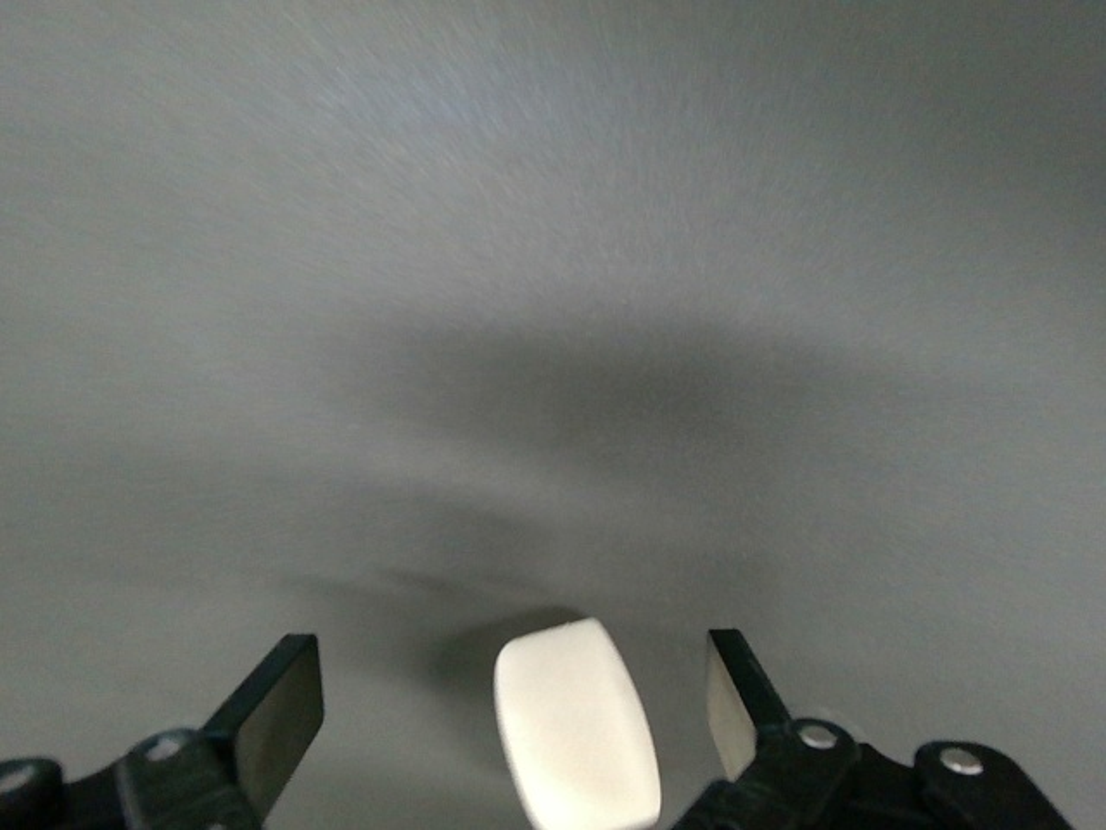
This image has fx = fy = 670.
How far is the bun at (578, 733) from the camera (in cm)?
19.1
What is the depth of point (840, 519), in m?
0.197
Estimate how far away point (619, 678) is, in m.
0.196
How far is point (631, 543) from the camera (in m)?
0.197
